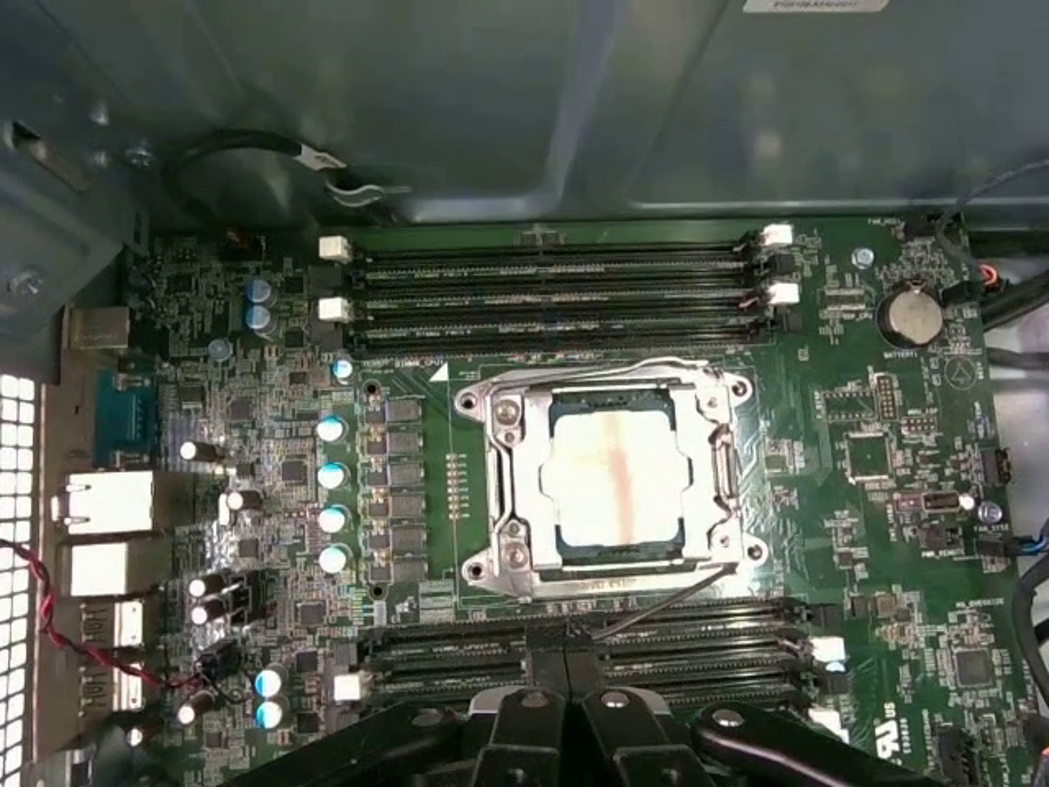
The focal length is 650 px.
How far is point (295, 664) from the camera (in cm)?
20.5
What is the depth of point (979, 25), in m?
0.141
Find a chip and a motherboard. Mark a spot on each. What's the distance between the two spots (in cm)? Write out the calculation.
Chip: at (974, 668), depth ≈ 22.1 cm
Motherboard: at (456, 438), depth ≈ 21.8 cm
Offset in the image plane ≈ 19.4 cm
Depth offset = 22.1 − 21.8 = 0.3 cm
Distance = √(offset in the image plane² + depth offset²) = √(19.4² + 0.3²) = 19.4 cm
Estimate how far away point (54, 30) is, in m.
0.127
